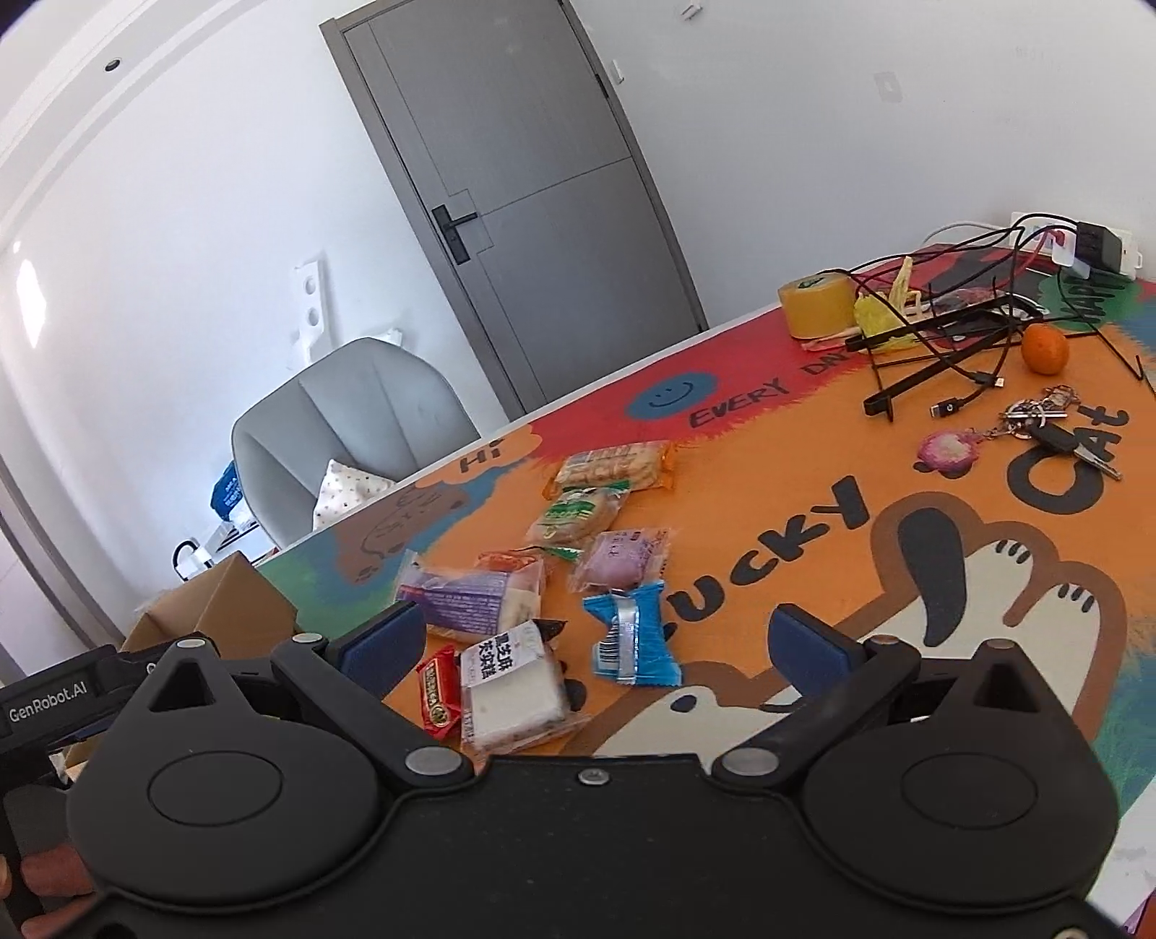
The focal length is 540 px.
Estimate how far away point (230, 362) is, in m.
1.690
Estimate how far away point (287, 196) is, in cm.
149.7
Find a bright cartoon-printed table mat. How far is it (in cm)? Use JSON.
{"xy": [830, 578], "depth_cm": 25.4}
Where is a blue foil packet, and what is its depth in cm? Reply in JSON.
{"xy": [628, 636], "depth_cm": 24.6}
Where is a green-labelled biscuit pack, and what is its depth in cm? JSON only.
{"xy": [574, 517], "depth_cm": 35.6}
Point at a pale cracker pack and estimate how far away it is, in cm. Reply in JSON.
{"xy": [615, 466], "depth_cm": 39.0}
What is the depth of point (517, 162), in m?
1.638
